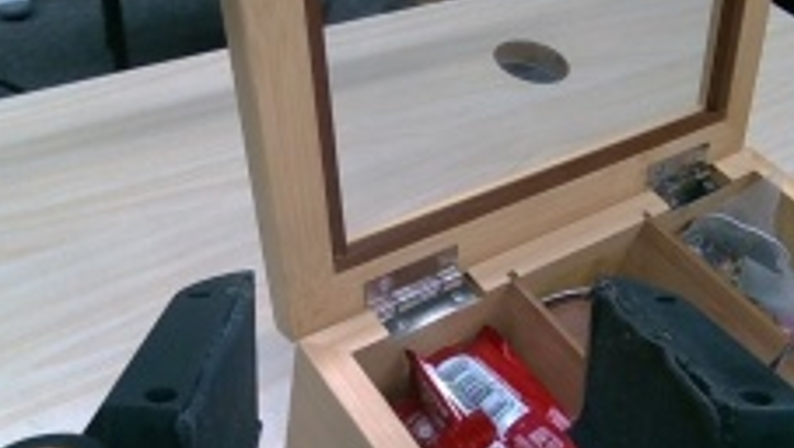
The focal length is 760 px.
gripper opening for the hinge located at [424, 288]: 1.8 cm
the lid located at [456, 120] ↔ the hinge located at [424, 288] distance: 5.5 cm
